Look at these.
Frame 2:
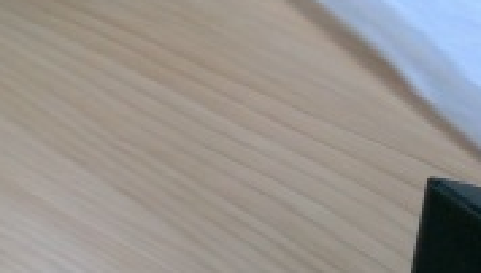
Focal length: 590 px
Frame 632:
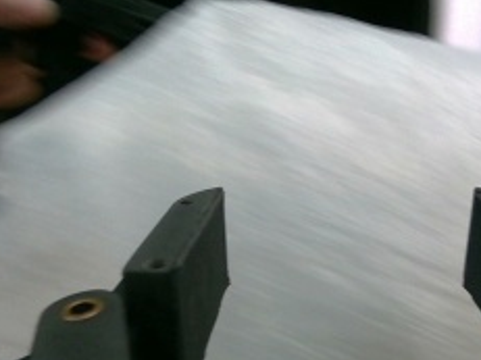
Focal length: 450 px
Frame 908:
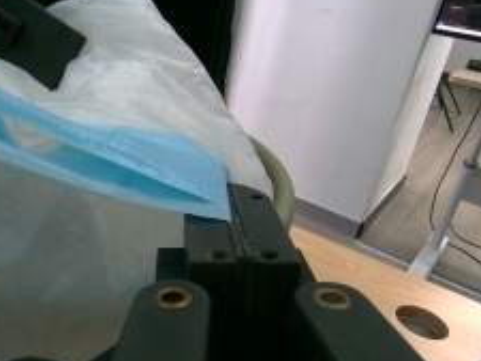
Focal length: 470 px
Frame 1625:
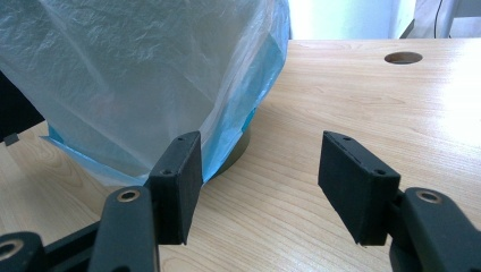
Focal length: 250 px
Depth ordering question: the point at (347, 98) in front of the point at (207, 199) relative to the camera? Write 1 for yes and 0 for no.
0
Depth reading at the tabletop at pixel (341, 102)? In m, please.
From where the picture was taken, the tabletop at pixel (341, 102) is about 0.316m away.
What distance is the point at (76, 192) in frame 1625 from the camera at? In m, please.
From the lens, the point at (76, 192) in frame 1625 is about 0.288m away.
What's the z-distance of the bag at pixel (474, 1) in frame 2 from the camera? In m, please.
The distance from the camera to the bag at pixel (474, 1) in frame 2 is 0.311m.
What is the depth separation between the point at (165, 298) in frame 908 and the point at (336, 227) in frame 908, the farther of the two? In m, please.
Seen from the camera, the point at (336, 227) in frame 908 lies further off than the point at (165, 298) in frame 908 by about 1.888m.
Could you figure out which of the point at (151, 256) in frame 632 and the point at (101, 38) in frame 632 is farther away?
Comparing the point at (101, 38) in frame 632 and the point at (151, 256) in frame 632, the more distant object is the point at (101, 38) in frame 632.
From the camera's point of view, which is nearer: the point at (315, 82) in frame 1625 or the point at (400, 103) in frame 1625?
Comparing the point at (315, 82) in frame 1625 and the point at (400, 103) in frame 1625, the smaller distance from the camera belongs to the point at (400, 103) in frame 1625.
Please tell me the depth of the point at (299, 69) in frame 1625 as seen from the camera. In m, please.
The camera sees the point at (299, 69) in frame 1625 at a depth of 0.424m.
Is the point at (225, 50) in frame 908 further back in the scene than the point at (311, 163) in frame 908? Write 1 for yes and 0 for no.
0
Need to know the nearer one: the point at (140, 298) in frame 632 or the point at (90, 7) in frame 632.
Between the point at (140, 298) in frame 632 and the point at (90, 7) in frame 632, the lens is nearest to the point at (140, 298) in frame 632.
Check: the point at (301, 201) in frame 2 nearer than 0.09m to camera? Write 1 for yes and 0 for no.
0
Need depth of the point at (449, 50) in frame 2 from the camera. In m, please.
The point at (449, 50) in frame 2 appears at a camera distance of 0.279m.
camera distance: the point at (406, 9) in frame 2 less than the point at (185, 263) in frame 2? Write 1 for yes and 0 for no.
0
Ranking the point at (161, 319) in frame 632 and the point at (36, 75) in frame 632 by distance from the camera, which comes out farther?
Between the point at (161, 319) in frame 632 and the point at (36, 75) in frame 632, the one lying at greater depth is the point at (36, 75) in frame 632.
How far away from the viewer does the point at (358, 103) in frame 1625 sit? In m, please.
The camera sees the point at (358, 103) in frame 1625 at a depth of 0.306m.
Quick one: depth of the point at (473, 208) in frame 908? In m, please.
Looking through the camera, the point at (473, 208) in frame 908 is about 2.501m away.
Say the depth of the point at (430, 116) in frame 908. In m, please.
The distance between the lens and the point at (430, 116) in frame 908 is 4.015m.
